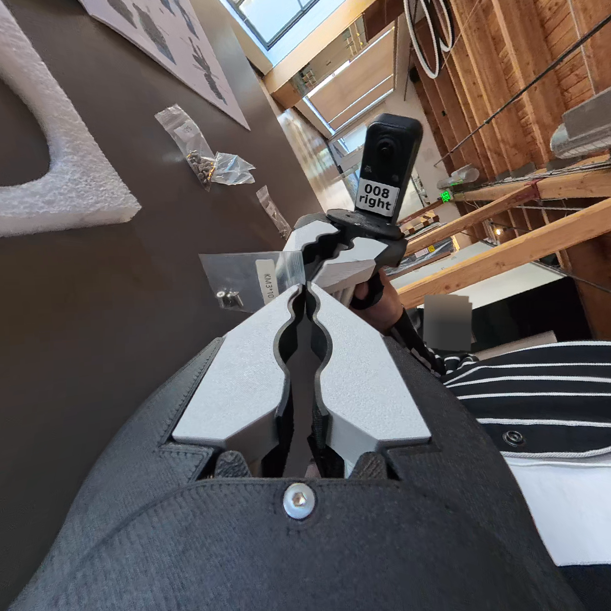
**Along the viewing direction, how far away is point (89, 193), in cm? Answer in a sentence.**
It's about 12.7 centimeters away.

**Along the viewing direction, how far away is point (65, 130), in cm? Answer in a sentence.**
It's about 13.1 centimeters away.

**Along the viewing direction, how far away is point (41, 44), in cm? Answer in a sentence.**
It's about 15.4 centimeters away.

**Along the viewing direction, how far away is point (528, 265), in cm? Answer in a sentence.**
It's about 494.7 centimeters away.

